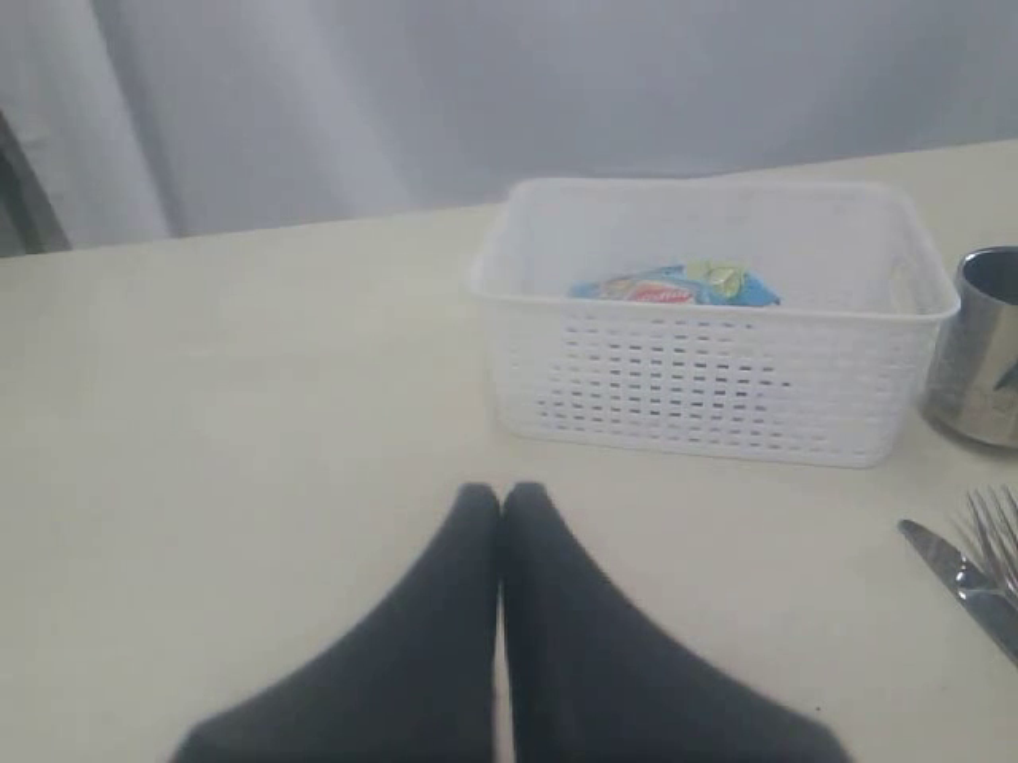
Seen from the camera, the basket lies at a depth of 0.350 m.
The basket has a width of 0.190 m.
